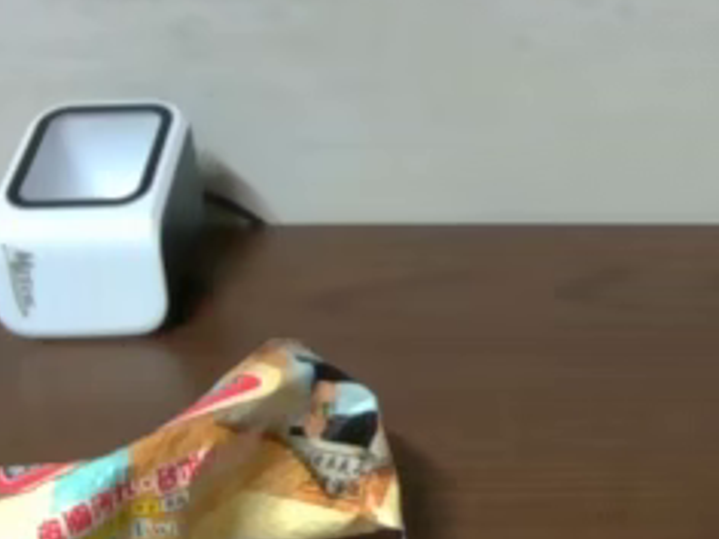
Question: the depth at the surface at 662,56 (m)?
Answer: 0.549 m

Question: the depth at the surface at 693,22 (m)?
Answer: 0.537 m

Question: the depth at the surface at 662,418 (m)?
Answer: 0.405 m

